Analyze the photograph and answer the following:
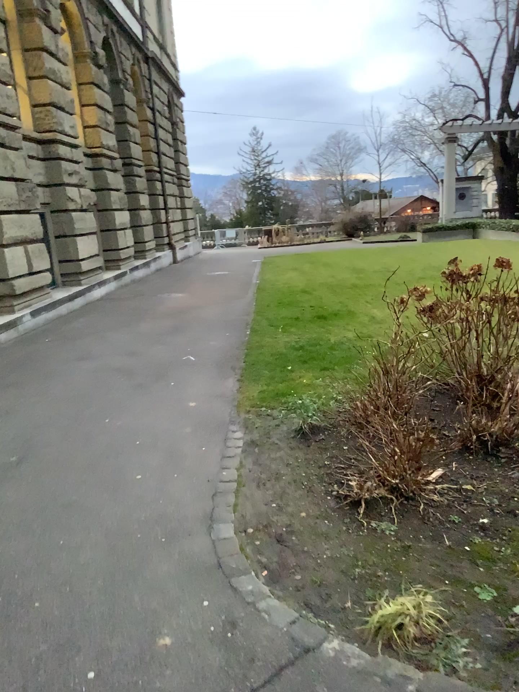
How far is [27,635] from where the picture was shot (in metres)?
2.22

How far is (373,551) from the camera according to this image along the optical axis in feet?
8.50

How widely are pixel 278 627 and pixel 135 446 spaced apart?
2.12 metres

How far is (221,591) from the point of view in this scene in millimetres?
2414

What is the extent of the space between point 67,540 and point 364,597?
1503mm

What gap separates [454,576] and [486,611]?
22 centimetres

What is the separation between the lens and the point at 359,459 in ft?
11.1

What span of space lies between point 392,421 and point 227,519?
3.59 feet

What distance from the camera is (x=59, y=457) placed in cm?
393

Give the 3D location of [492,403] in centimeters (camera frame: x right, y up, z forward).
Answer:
(150, -41, 370)

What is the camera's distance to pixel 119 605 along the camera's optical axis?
2.37 m

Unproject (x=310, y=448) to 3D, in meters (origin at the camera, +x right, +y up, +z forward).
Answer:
(0.34, -0.72, 3.78)

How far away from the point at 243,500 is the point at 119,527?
68 centimetres

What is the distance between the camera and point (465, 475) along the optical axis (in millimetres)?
3168

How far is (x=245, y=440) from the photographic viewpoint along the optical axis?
405 cm

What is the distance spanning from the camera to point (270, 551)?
2689 millimetres

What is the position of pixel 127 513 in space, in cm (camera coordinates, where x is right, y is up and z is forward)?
(-71, -95, 311)
